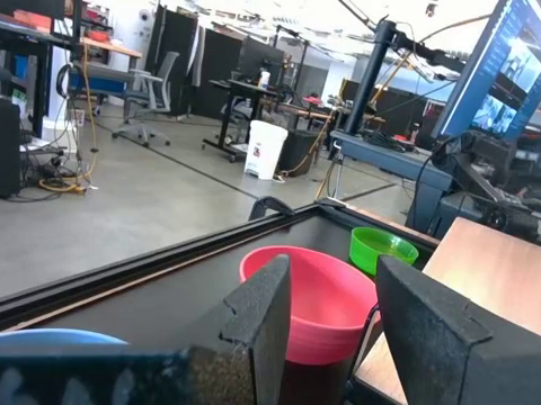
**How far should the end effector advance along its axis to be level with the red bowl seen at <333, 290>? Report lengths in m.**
around 0.271 metres

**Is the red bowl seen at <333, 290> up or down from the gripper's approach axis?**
down

